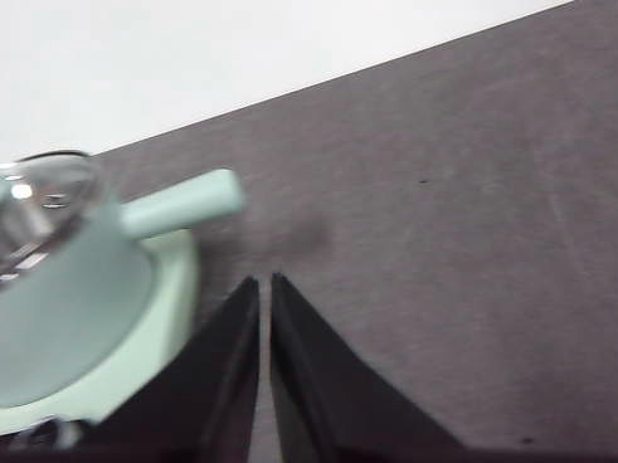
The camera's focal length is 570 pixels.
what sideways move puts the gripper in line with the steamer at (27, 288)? left: 0.133m
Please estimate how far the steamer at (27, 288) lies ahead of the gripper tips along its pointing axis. about 0.169m
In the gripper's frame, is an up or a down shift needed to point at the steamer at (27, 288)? down
